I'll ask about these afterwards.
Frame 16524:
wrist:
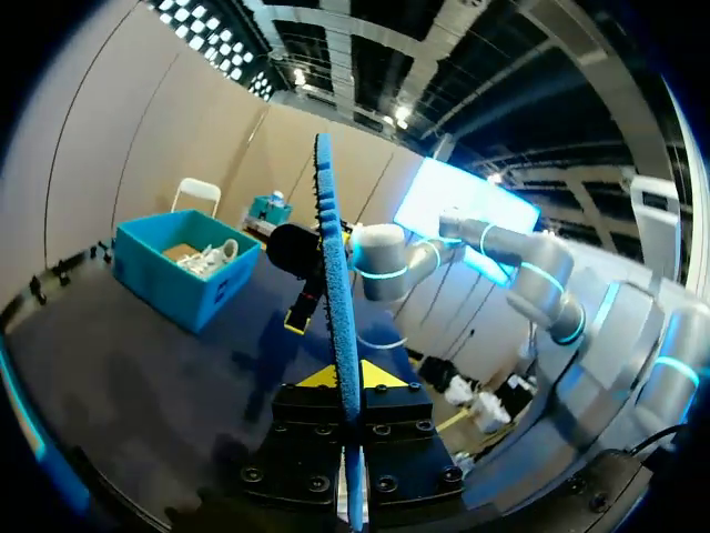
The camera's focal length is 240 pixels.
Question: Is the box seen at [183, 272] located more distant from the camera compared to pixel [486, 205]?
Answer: no

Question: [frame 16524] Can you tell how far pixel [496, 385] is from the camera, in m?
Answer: 2.27 m

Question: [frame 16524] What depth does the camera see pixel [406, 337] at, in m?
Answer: 2.38 m

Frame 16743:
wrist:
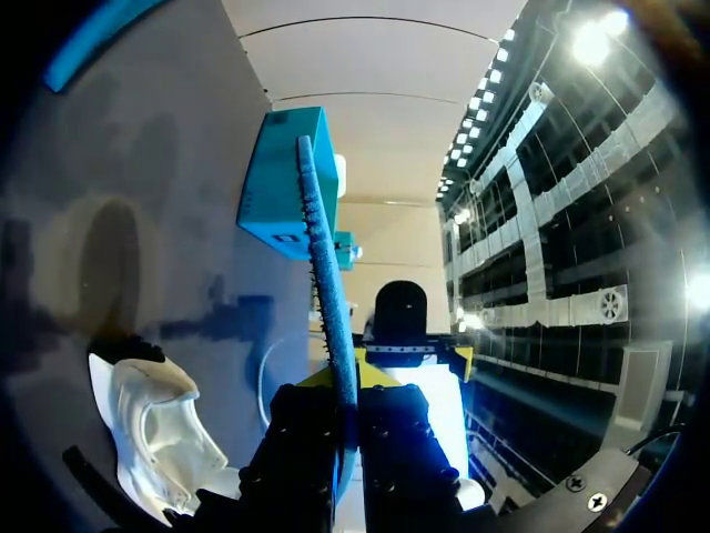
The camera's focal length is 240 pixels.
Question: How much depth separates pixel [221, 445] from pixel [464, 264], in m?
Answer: 6.30 m

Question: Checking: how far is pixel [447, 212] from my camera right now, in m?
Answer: 7.02 m

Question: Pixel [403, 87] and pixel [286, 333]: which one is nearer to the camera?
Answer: pixel [286, 333]

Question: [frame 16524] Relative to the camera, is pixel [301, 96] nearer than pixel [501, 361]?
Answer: no

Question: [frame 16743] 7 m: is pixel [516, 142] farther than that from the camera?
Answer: no

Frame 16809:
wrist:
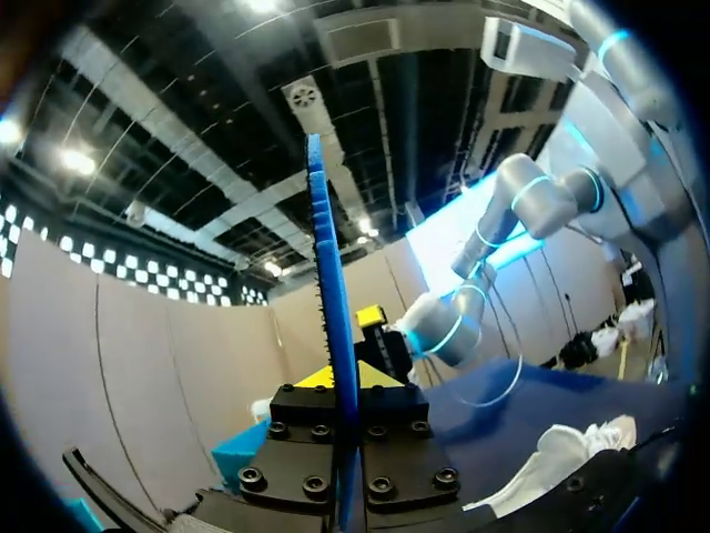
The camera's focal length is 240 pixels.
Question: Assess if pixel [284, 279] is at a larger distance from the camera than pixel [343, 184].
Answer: yes

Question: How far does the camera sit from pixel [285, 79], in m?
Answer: 2.85 m

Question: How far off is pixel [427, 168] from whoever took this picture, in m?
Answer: 5.45 m

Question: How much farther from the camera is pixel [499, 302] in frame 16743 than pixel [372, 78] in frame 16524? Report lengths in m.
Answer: 0.83 m

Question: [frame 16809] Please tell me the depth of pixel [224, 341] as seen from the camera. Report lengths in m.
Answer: 2.16 m

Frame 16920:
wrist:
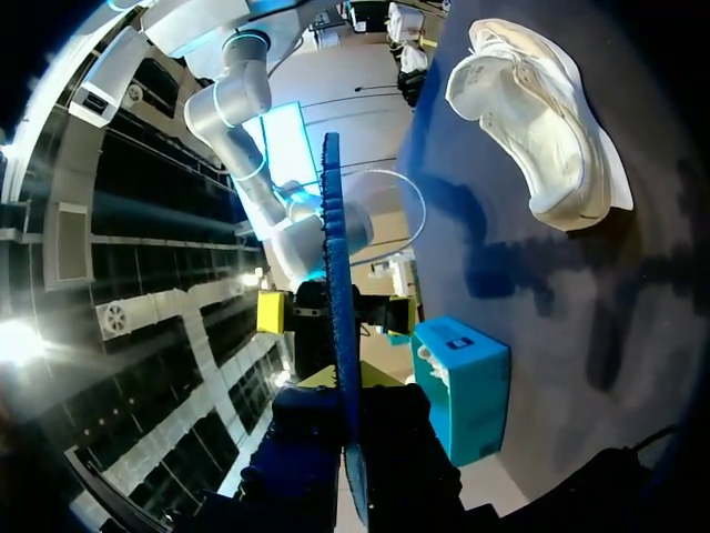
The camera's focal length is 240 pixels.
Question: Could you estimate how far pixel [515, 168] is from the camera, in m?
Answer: 0.27 m

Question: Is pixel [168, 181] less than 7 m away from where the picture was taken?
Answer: yes

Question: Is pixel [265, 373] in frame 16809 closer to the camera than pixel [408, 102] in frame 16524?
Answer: yes

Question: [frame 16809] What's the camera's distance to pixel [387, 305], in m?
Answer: 2.34 m

